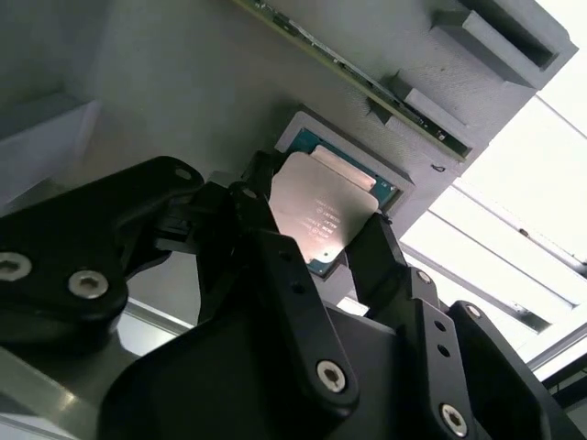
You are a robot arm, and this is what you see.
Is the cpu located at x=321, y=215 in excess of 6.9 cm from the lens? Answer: yes
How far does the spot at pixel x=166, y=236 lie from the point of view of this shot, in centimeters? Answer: It's roughly 10.1 cm from the lens.
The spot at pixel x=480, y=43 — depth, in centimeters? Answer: It's 11.2 cm away.
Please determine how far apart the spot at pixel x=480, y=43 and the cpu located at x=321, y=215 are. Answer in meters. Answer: Close to 0.080 m.
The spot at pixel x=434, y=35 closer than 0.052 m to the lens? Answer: no
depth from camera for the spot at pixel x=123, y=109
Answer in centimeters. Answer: That's 14.5 cm.
